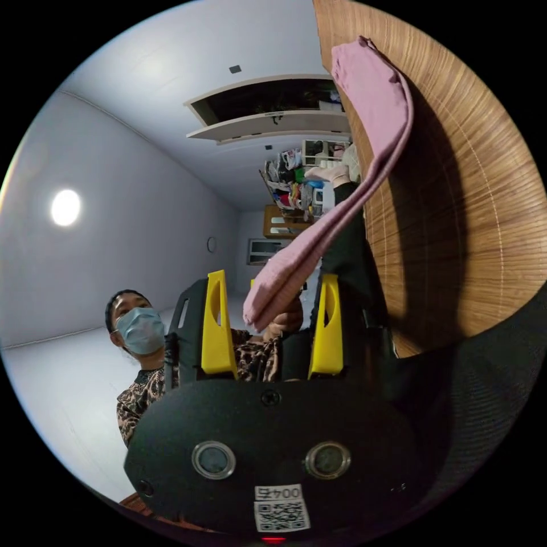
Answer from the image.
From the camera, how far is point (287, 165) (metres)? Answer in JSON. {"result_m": 2.29}
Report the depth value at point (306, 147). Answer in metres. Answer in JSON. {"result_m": 1.97}
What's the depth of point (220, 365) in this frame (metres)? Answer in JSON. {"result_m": 0.06}
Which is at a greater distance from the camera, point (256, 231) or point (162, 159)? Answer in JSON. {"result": "point (256, 231)"}
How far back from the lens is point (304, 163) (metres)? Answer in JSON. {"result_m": 2.14}
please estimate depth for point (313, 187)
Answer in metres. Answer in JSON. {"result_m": 2.42}
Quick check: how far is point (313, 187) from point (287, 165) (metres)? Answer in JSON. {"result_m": 0.57}
